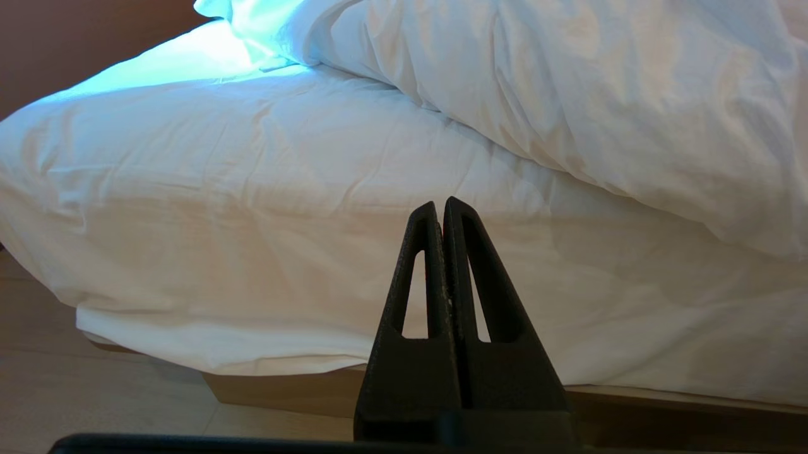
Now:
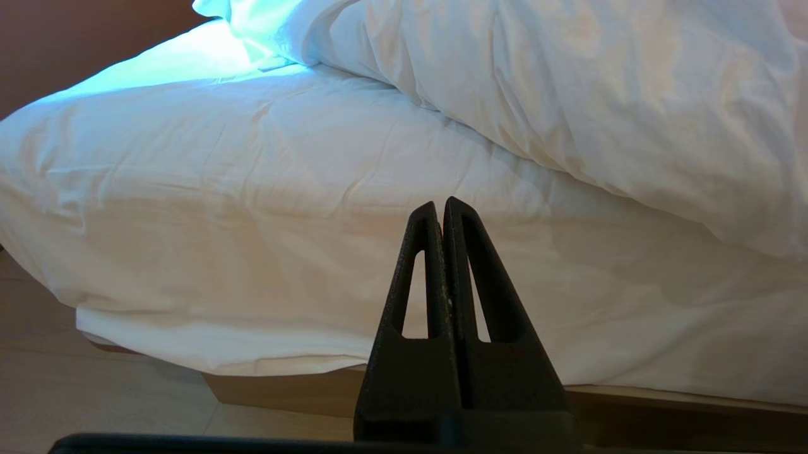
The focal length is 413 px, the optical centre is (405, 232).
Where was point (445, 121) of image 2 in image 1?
[446, 121]
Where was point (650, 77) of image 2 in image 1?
[650, 78]
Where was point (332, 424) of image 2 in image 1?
[332, 424]
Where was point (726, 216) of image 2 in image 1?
[725, 216]
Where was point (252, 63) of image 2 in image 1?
[253, 63]
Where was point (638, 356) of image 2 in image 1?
[638, 356]
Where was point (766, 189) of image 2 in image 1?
[766, 189]
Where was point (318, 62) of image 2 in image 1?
[319, 62]
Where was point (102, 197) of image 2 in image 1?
[103, 196]
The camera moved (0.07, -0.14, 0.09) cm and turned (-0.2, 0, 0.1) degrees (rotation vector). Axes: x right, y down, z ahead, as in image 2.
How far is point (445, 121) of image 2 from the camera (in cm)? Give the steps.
Match in image 1: (446, 121)
Lens distortion: small
Without the rotation = (446, 121) rotated by (0.2, 0, -0.1) degrees = (446, 119)
Disparity in y = 119 - 121 = -2 px, too small to triangulate
Depth ≈ 42.5 cm
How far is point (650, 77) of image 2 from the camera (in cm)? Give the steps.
Match in image 1: (650, 78)
Lens distortion: small
Without the rotation = (650, 78) rotated by (0.2, 0, -0.1) degrees = (650, 76)
Disparity in y = 76 - 77 = -1 px, too small to triangulate
Depth ≈ 27.7 cm
